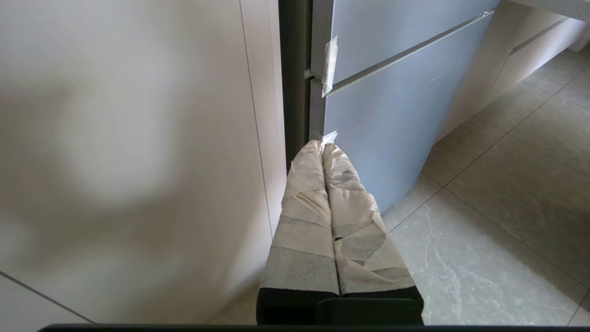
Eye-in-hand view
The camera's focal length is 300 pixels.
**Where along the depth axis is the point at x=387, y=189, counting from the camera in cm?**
106.8

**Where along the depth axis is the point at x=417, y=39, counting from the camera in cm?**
62.0

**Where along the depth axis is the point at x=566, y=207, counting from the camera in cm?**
132.0

